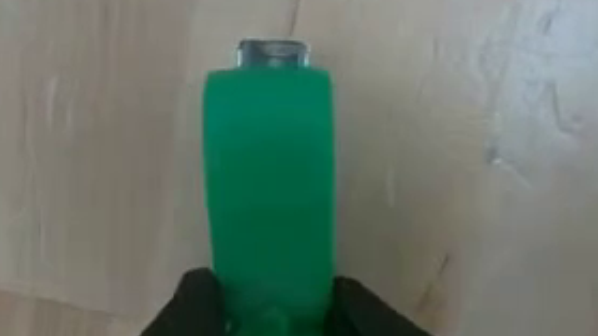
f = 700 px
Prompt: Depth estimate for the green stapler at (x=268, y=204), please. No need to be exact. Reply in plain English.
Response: 9 cm or so.

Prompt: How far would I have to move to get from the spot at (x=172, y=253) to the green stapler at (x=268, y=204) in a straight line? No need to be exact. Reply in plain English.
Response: Around 2 cm, point to point.

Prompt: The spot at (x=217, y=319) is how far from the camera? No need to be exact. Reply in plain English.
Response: Its depth is about 9 cm.

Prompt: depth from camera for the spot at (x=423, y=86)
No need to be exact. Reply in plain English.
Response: Approximately 9 cm.

